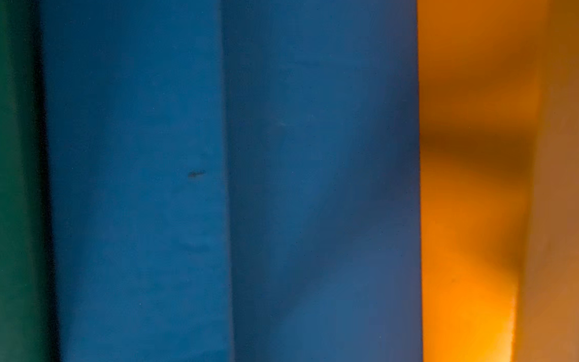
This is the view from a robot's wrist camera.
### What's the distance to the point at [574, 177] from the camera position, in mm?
110

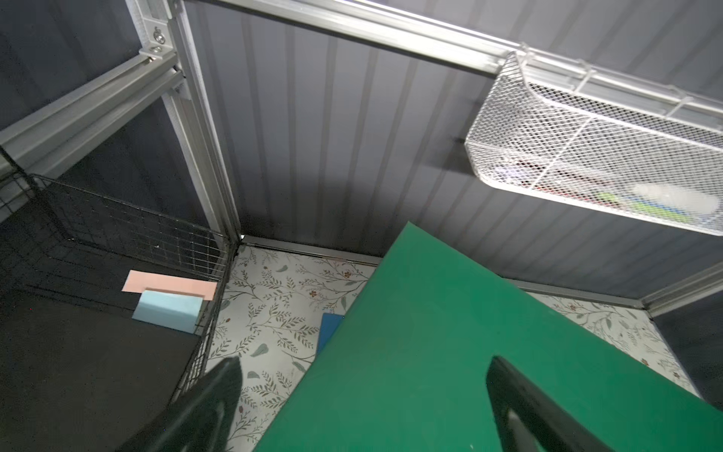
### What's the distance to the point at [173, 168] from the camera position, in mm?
401

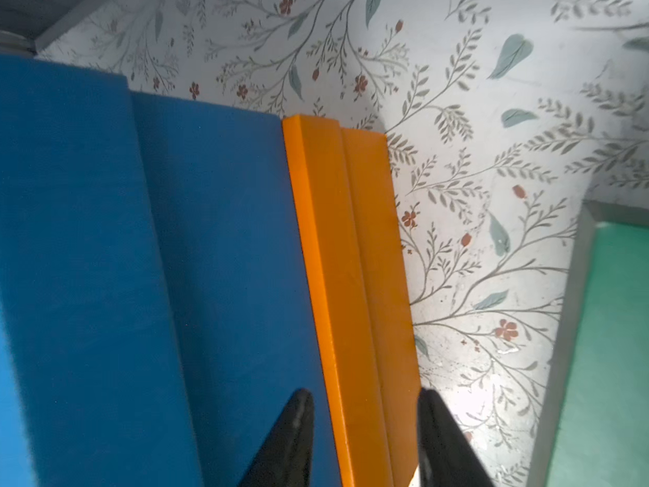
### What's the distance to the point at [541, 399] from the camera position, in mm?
245

